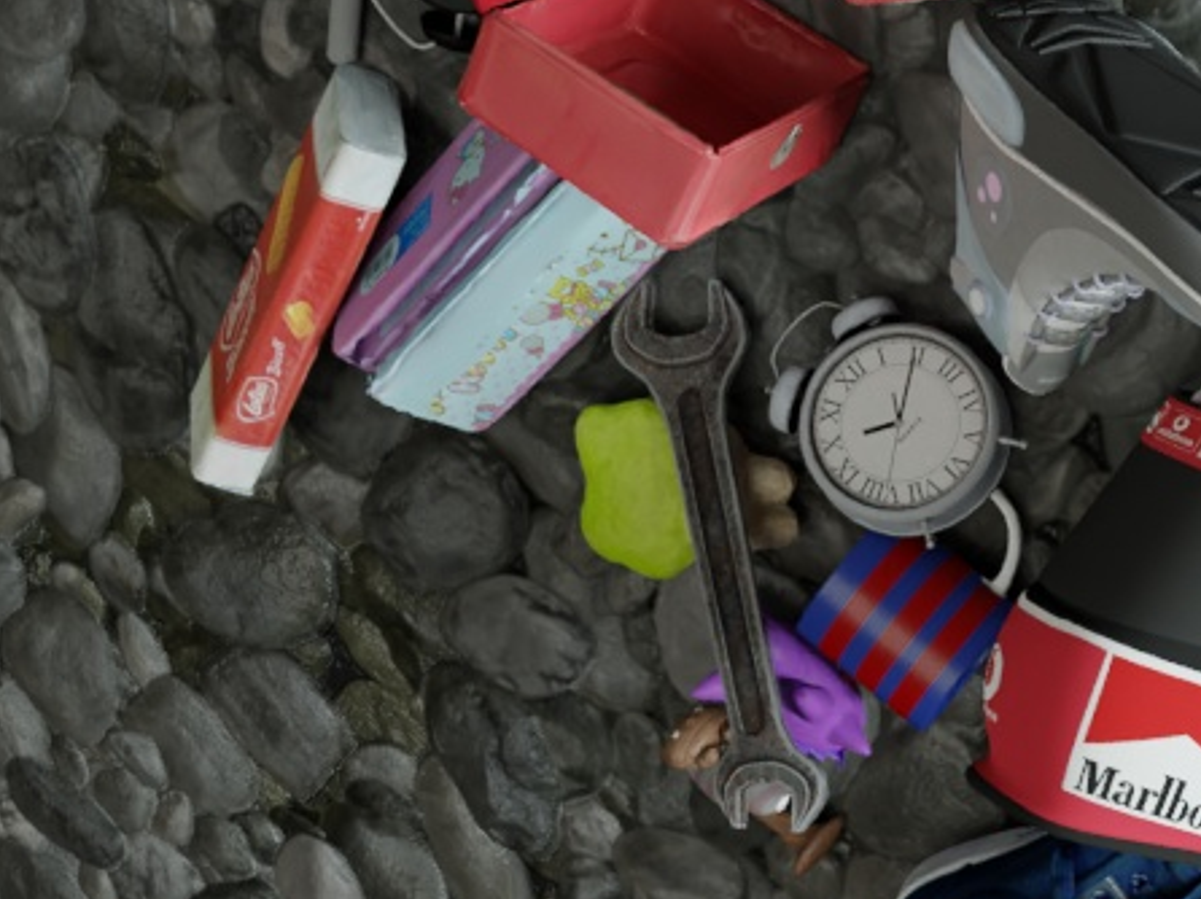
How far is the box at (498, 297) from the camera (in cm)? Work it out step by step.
Opposite edges: (572, 182), (400, 413)
Real size ≈ 13.9 cm
Size in pixels = √((572 - 400)² + (413 - 182)²) = 288 px
Focal length ≈ 2470 px
Distance from the camera = focal length · real size / size in pixels = 2470 · 13.9 / 288 = 119.2 cm
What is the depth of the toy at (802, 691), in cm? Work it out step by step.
Opposite edges: (716, 672), (871, 751)
Real size ≈ 8.4 cm
Size in pixels = √((871 - 716)² + (751 - 672)²) = 174 px
Distance from the camera = focal length · real size / size in pixels = 2470 · 8.4 / 174 = 119.2 cm
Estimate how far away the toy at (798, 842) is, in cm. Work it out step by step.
Opposite edges: (676, 723), (829, 856)
Real size ≈ 10.3 cm
Size in pixels = √((829 - 676)² + (856 - 723)²) = 203 px
Distance from the camera = focal length · real size / size in pixels = 2470 · 10.3 / 203 = 125.3 cm
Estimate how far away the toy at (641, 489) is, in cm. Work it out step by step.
Opposite edges: (618, 401), (649, 579)
Real size ≈ 8.8 cm
Size in pixels = √((649 - 618)² + (579 - 401)²) = 181 px
Distance from the camera = focal length · real size / size in pixels = 2470 · 8.8 / 181 = 120.1 cm
